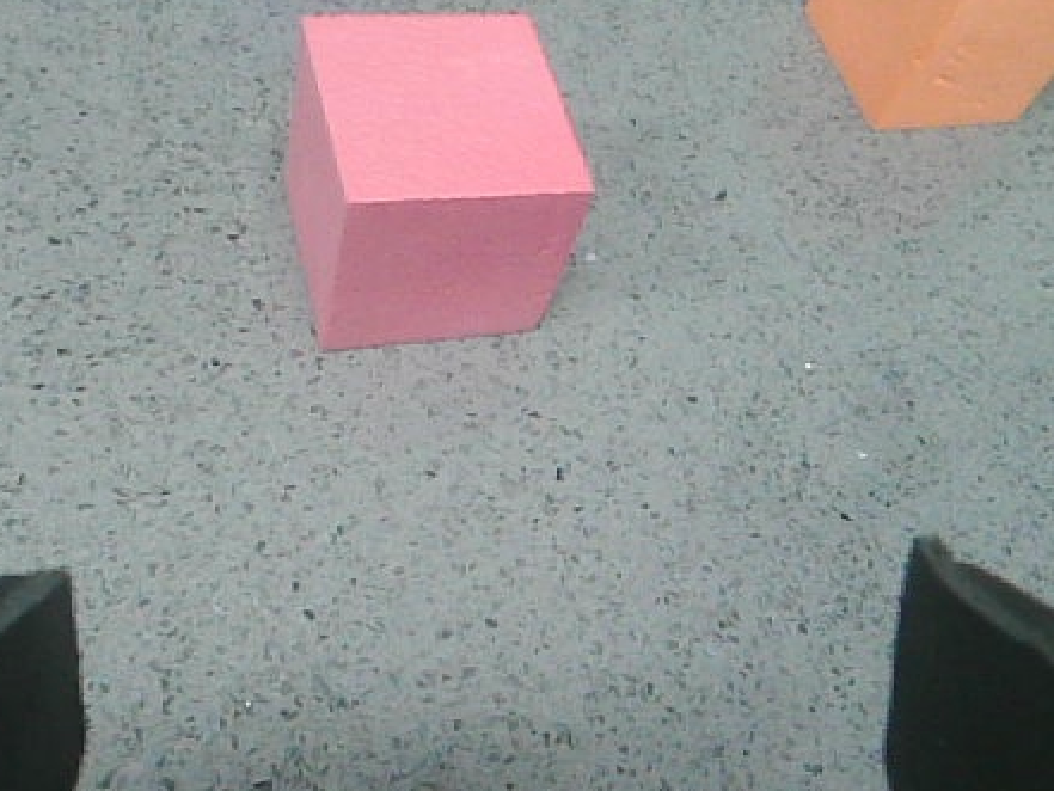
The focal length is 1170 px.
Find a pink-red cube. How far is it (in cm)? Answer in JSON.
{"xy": [440, 180], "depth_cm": 26.4}
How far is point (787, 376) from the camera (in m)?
0.327
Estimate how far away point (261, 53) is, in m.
0.354
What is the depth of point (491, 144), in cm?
27.3
